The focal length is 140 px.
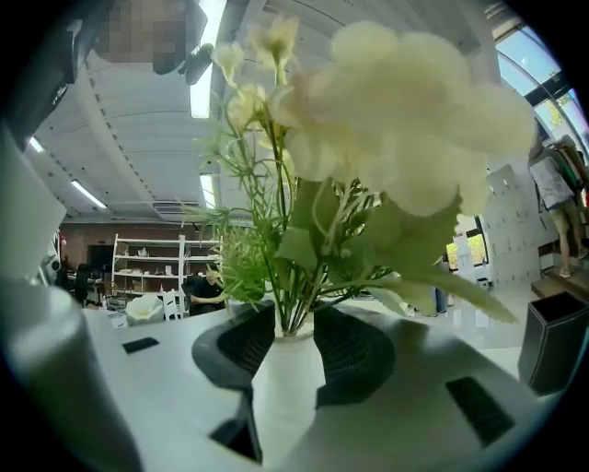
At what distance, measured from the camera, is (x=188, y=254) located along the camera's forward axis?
322.0cm

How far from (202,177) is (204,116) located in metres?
1.088

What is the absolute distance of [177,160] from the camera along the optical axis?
1.809m

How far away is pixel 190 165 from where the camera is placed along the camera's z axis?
1.998 m

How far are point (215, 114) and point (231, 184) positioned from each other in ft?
4.920

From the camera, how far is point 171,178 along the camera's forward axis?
213.0 centimetres

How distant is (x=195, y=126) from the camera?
1.377 m

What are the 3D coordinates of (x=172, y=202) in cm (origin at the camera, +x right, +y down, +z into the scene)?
(-296.9, -76.6, 271.9)

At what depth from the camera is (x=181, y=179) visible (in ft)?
7.334

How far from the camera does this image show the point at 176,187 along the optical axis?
2402 millimetres

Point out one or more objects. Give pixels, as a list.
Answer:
- white vase (281, 387)

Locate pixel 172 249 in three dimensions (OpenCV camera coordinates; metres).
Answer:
(-3.295, 0.429, 3.054)

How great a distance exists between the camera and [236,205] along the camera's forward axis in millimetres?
3349
